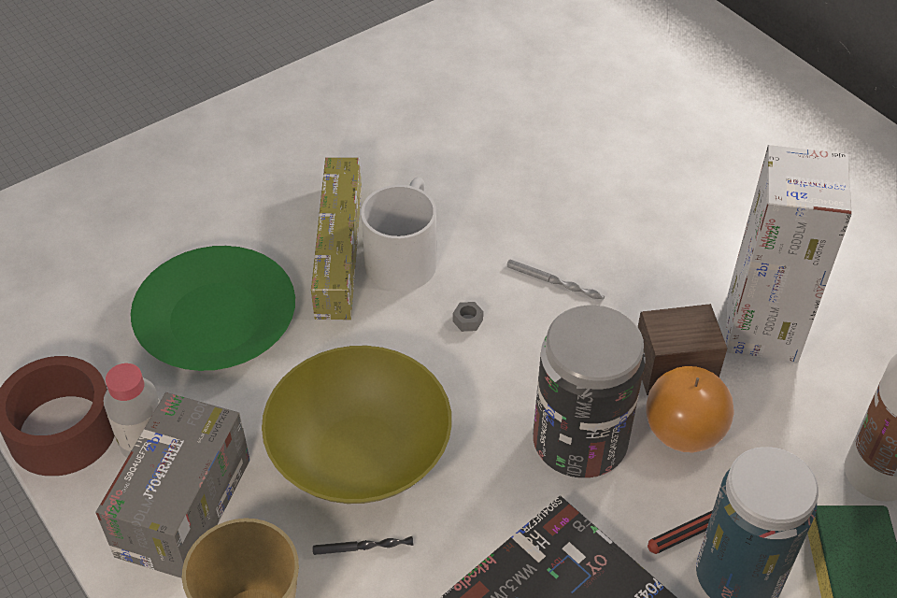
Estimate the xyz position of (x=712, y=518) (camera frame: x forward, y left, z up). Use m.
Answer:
(0.957, -0.205, -0.170)

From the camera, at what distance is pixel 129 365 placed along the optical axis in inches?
41.07

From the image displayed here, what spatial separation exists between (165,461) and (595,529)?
358mm

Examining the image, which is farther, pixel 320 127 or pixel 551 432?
pixel 320 127

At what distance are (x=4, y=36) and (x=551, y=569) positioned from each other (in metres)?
2.15

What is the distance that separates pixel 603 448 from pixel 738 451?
141mm

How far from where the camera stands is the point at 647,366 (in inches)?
44.27

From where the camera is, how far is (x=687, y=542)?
104.2 centimetres

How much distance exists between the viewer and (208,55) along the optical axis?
104.55 inches

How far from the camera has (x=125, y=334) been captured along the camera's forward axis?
3.890 feet

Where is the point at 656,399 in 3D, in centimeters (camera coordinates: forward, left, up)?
(107.1, -18.1, -8.7)

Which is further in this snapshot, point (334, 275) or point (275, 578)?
point (334, 275)

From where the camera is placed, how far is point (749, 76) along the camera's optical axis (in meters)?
1.44

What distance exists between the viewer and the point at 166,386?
1.15 meters

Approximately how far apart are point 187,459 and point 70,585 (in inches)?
37.63

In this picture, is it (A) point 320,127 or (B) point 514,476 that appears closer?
(B) point 514,476

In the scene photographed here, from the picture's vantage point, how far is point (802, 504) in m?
0.90
